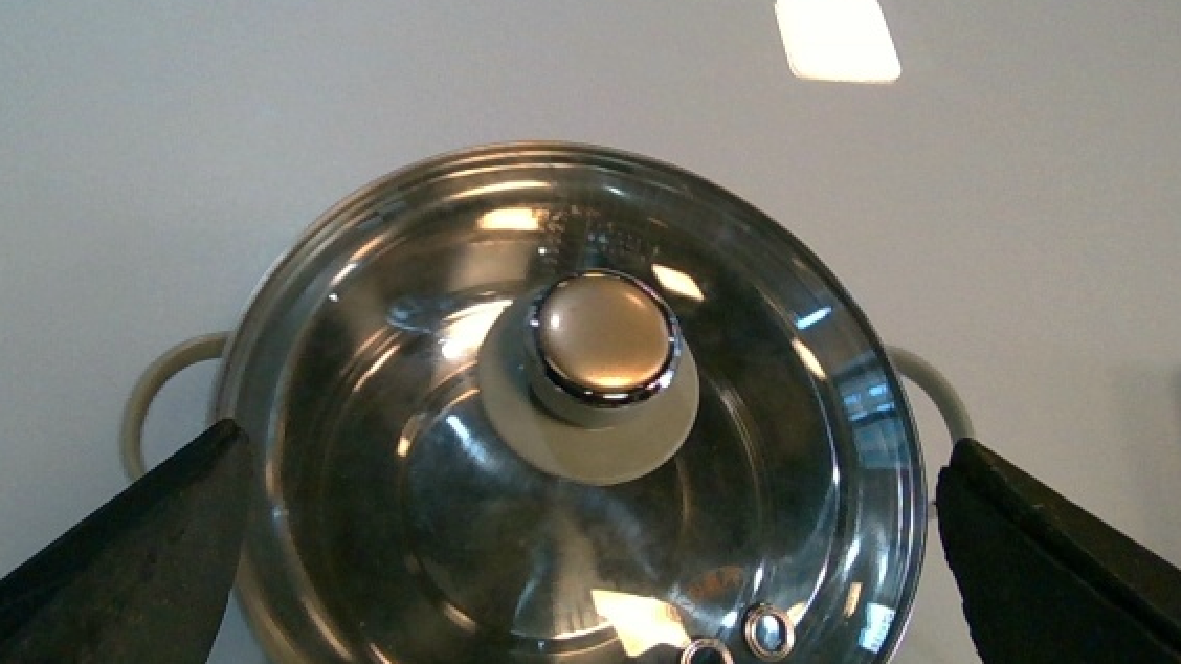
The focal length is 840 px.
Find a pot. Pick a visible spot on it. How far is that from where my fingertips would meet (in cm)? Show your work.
Where the fingertips would meet: pixel (589, 459), depth ~ 10.2 cm
Pot: pixel (604, 459), depth ~ 24.9 cm
Ahead = object depth - fingertip depth = 24.9 - 10.2 = 14.7 cm
Right of the fingertips ~ 1.7 cm
Down from the fingertips ~ 3.1 cm
Distance = sqrt(ahead**2 + right**2 + down**2) = sqrt(14.7**2 + 1.7**2 + 3.1**2) = 15.1 cm
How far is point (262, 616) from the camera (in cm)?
27.1
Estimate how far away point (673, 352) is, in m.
0.24
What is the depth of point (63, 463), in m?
0.40
